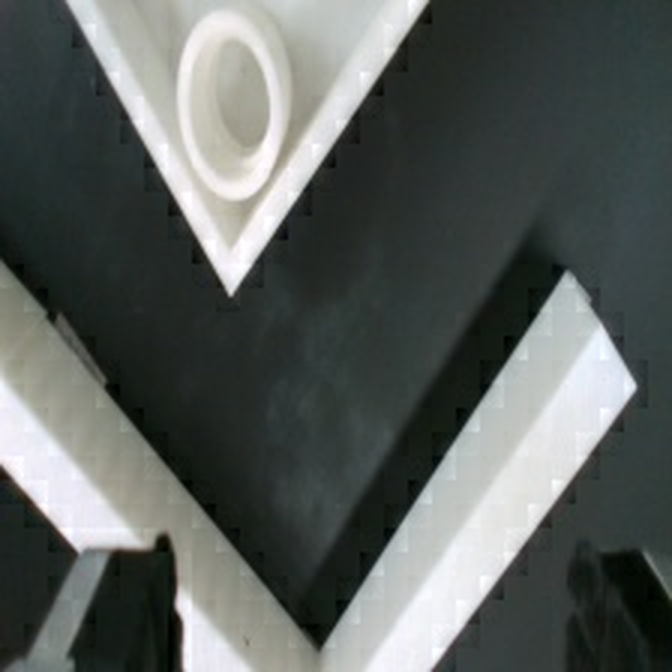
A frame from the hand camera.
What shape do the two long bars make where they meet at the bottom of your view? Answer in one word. V
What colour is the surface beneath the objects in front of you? The surface is dark grey, almost black.
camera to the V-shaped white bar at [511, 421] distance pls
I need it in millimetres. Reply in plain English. I'd say 181 millimetres.
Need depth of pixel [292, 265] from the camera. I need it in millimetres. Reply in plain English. 188 millimetres from the camera.
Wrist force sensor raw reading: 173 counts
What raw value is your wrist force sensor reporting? 173 counts
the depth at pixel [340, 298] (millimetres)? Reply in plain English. Roughly 190 millimetres from the viewpoint.
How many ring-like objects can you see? Just one
